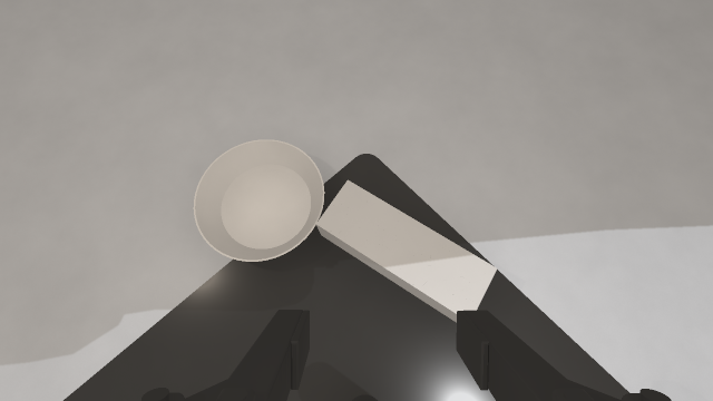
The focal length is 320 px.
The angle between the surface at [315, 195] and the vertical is 34°.
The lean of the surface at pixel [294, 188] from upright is 90°.
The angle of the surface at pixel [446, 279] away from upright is 90°.
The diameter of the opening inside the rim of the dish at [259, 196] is 104 millimeters.
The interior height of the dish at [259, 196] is 20 millimeters.
